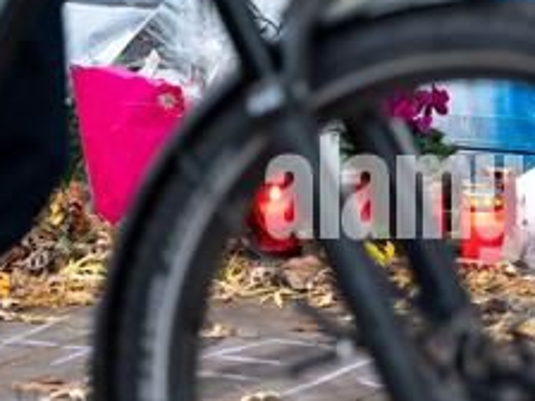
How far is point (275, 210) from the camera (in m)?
7.724
